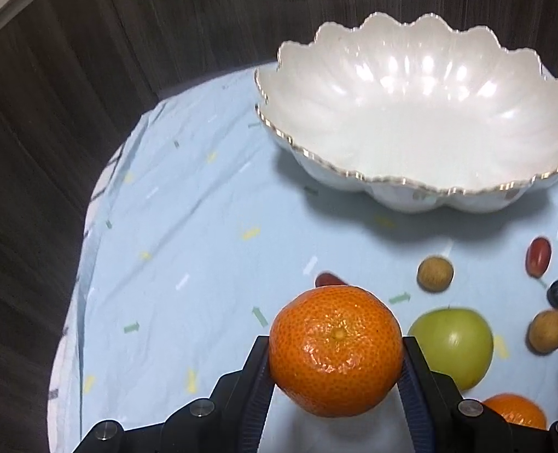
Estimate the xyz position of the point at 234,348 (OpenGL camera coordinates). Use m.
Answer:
(-0.030, -0.077, -0.205)

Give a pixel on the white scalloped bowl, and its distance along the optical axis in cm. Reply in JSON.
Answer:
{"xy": [547, 118], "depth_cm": 22.3}

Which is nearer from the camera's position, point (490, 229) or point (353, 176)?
point (353, 176)

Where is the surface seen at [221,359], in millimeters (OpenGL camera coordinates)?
(-39, -84, -201)

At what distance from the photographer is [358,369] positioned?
89 mm

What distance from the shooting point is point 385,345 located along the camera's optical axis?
0.093 m

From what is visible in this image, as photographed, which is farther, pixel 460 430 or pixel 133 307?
pixel 133 307

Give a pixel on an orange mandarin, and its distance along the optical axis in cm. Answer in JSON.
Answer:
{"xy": [335, 351], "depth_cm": 9.2}

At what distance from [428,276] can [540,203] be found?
0.132 metres

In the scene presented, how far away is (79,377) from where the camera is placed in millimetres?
212

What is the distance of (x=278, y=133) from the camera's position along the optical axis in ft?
0.758

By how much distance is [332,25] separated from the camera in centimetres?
32.9

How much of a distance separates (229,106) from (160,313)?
0.836 ft

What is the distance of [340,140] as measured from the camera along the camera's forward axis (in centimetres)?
29.4

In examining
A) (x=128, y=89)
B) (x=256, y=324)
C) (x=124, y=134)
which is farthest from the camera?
(x=124, y=134)

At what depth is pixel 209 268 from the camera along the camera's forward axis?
0.247 metres

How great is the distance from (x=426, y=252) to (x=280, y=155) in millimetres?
160

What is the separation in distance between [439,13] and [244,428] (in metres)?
0.657

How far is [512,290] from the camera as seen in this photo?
0.593ft
